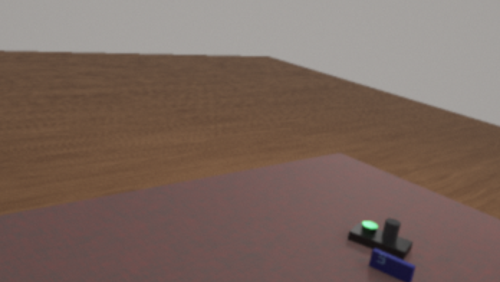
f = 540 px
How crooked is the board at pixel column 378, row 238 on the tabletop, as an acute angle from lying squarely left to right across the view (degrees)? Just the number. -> 31
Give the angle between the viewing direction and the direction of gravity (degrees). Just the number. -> 73
